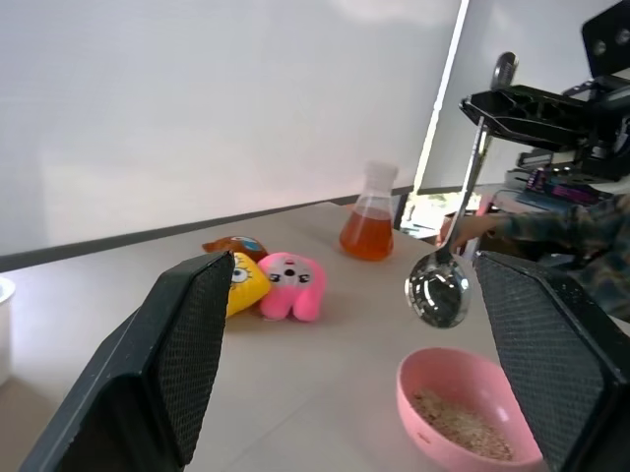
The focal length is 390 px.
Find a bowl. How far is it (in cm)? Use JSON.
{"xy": [463, 378], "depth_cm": 38.8}
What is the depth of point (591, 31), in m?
0.221
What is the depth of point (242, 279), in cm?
46.3
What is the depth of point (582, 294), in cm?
7.2
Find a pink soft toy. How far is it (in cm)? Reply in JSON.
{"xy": [298, 279], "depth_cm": 49.0}
